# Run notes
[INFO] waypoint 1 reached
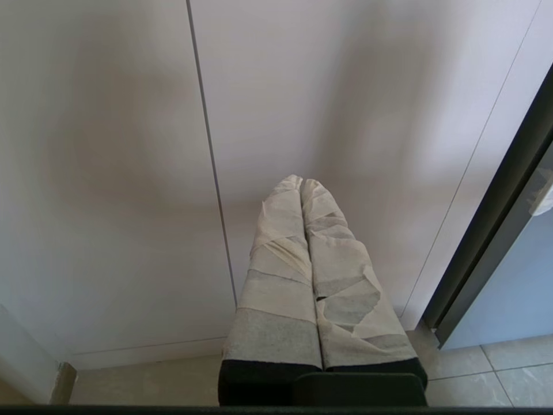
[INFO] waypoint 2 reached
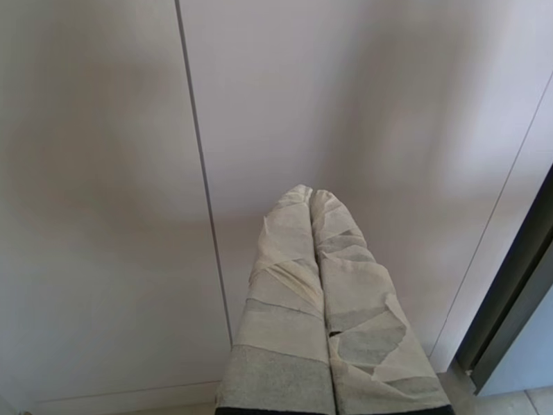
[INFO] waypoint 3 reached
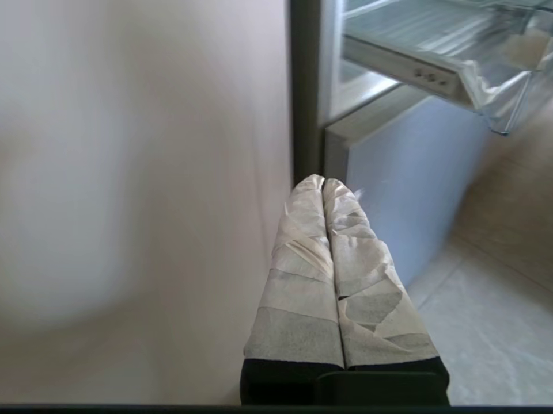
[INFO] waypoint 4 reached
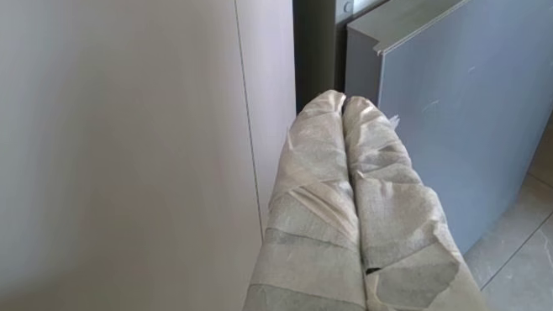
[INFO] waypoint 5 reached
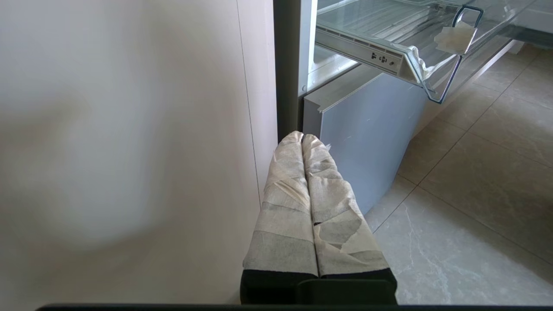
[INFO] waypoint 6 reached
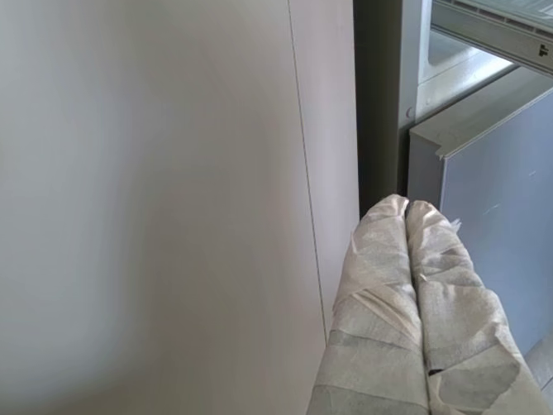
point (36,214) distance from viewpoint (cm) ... 39.3
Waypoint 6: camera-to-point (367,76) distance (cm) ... 54.3
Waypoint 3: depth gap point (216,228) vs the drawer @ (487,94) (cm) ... 11.1
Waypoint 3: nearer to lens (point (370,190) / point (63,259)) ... point (63,259)
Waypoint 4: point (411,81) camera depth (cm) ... 59.6
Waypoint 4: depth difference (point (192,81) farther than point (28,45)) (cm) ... 12.2
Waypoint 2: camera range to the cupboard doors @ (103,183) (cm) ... 60.4
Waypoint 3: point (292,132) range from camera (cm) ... 59.8
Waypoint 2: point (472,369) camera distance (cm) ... 111.7
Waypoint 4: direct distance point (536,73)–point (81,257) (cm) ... 75.0
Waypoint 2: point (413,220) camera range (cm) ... 75.2
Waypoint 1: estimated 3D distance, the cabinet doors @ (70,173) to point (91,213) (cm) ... 9.0
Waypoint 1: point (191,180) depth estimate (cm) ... 63.2
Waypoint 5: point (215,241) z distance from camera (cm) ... 67.1
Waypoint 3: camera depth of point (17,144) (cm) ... 32.7
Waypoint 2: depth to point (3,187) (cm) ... 58.2
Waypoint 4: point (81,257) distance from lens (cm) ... 52.3
